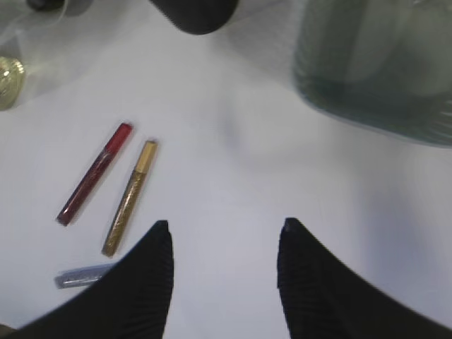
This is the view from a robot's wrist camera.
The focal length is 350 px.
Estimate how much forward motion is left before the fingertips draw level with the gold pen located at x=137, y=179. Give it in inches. 8.6 in.
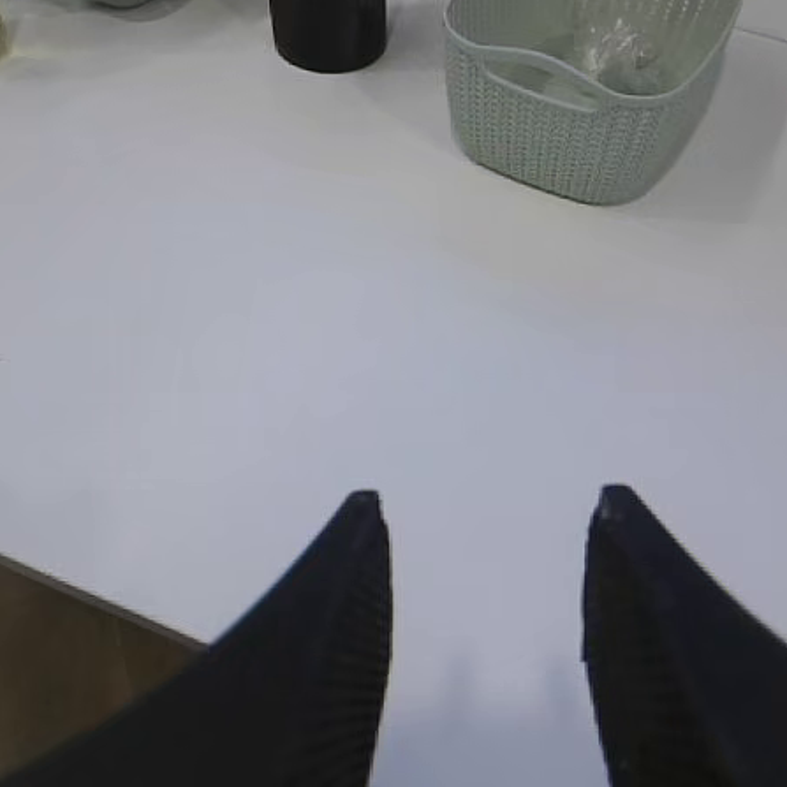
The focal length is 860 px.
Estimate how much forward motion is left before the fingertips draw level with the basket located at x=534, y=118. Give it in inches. 15.3 in.
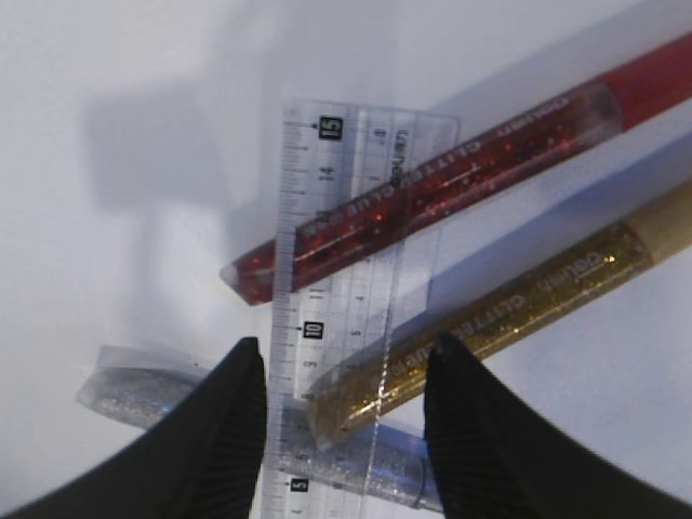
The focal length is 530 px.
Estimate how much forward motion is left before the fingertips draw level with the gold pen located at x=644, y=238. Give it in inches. 0.5 in.
